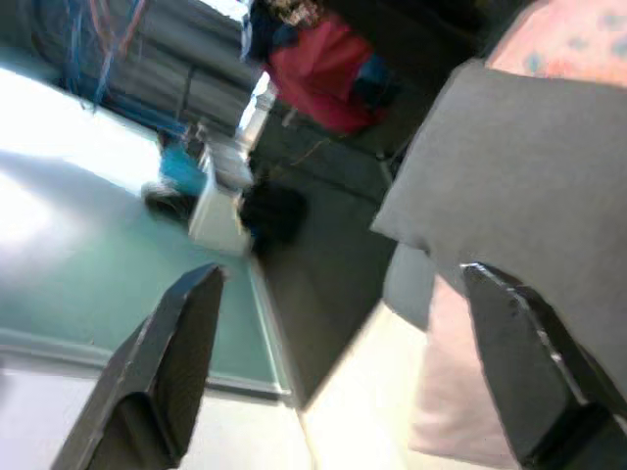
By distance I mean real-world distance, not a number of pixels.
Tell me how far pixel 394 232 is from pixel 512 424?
50.1cm

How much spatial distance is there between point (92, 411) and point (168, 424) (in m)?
0.015

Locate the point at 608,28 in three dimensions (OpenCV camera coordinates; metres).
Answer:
(0.334, -0.236, 0.463)

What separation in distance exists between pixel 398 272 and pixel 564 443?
2.640 ft

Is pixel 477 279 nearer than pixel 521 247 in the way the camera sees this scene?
Yes

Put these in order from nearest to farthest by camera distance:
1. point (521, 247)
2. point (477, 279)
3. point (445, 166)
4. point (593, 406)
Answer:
point (593, 406) → point (477, 279) → point (521, 247) → point (445, 166)

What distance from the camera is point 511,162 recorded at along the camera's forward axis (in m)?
0.393

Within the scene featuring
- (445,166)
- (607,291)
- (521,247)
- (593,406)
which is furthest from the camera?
(445,166)

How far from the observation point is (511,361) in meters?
0.086

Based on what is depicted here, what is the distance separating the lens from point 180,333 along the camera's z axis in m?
0.079

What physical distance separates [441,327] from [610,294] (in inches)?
10.33

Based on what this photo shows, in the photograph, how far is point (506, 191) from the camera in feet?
1.267

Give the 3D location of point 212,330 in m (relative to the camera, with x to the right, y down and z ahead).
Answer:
(-0.026, 0.024, 0.100)

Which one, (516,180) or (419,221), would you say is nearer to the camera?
(516,180)

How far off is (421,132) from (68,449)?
21.75 inches

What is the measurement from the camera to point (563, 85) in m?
0.388

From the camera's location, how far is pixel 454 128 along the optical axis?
485mm

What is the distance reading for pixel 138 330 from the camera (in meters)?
0.078

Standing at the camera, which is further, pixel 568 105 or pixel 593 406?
pixel 568 105

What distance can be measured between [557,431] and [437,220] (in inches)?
16.00

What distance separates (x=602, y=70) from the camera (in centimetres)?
45.5

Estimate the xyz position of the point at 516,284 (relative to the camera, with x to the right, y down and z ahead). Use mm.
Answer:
(46, 12, 92)

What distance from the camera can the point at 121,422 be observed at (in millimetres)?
65
